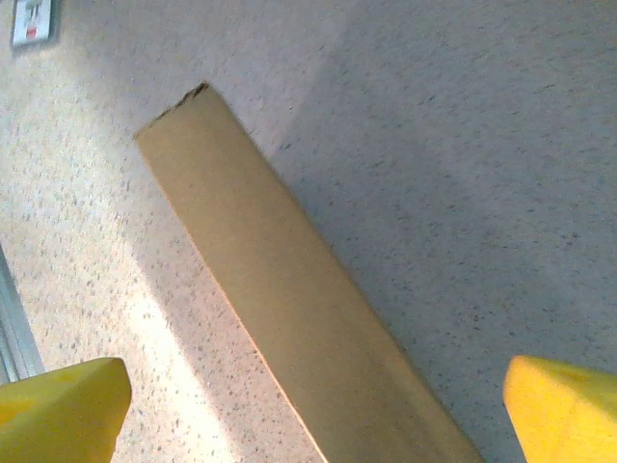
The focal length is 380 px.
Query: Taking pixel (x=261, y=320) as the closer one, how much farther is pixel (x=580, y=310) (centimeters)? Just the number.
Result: 12.8
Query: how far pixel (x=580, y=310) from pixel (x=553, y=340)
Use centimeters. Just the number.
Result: 3.2
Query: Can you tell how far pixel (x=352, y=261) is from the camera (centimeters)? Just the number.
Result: 32.2
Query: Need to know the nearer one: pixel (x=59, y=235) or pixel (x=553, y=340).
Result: pixel (x=553, y=340)
